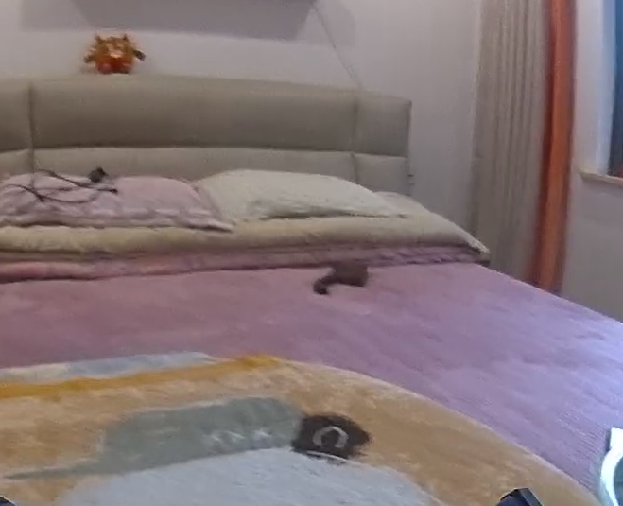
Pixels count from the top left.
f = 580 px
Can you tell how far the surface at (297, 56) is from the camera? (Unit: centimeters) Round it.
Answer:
Approximately 251 cm.
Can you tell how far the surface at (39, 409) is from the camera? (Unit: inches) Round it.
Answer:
The surface at (39, 409) sits about 15 in away.
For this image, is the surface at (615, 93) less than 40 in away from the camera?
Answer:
nope
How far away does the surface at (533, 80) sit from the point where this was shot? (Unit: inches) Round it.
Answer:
That's 95 in.
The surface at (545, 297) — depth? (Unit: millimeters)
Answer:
1677 mm from the camera.
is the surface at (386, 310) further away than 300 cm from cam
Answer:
nope
